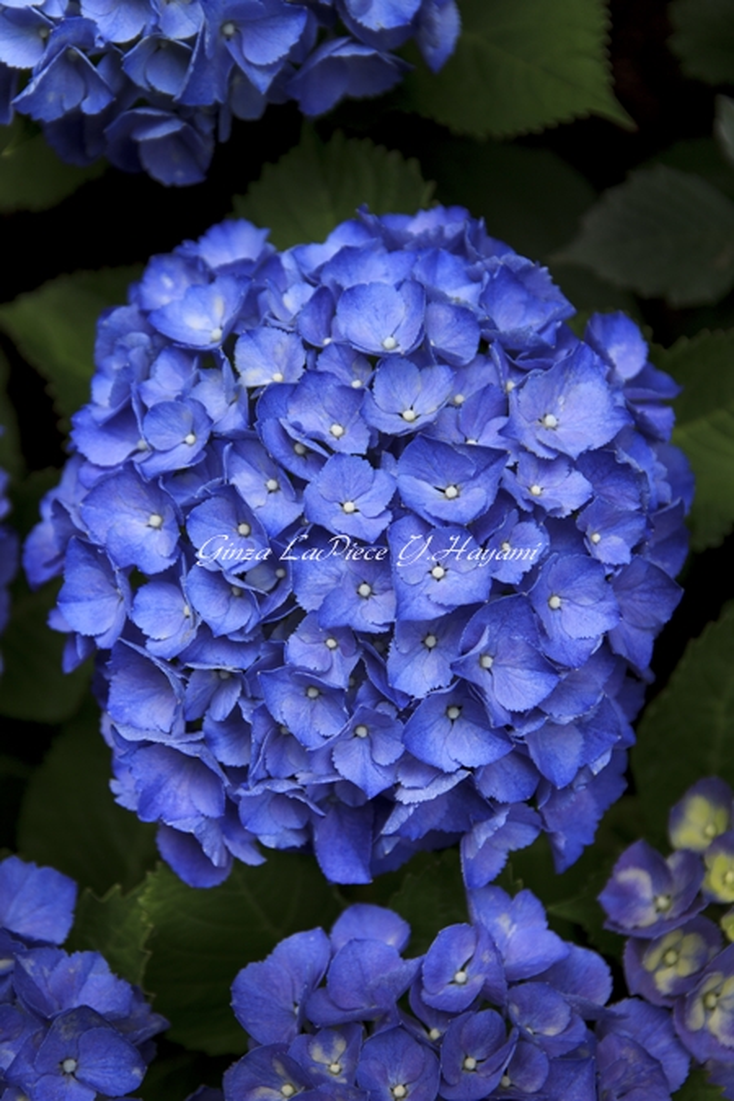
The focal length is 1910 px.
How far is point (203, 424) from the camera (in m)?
0.48
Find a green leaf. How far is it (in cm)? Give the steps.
Pixel: (330, 188)
Opposite edges: (235, 206), (420, 170)
Apparent size = √((420 - 235)² + (206 - 170)²) = 188 px
True size ≈ 5.7 cm
Distance = focal length × true size / apparent size = 1910 × 5.7 / 188 = 57.9 cm
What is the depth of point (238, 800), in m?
0.49
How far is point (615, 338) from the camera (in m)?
0.52
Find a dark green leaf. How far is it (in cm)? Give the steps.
Pixel: (224, 940)
Opposite edges: (159, 1012), (300, 855)
Apparent size = √((300 - 159)² + (1012 - 855)²) = 211 px
True size ≈ 6.0 cm
Distance = focal length × true size / apparent size = 1910 × 6.0 / 211 = 54.3 cm
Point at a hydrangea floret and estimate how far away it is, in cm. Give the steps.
Pixel: (367, 545)
Opposite edges: (348, 222), (382, 868)
Apparent size = √((382 - 348)² + (868 - 222)²) = 647 px
True size ≈ 16.4 cm
Distance = focal length × true size / apparent size = 1910 × 16.4 / 647 = 48.4 cm
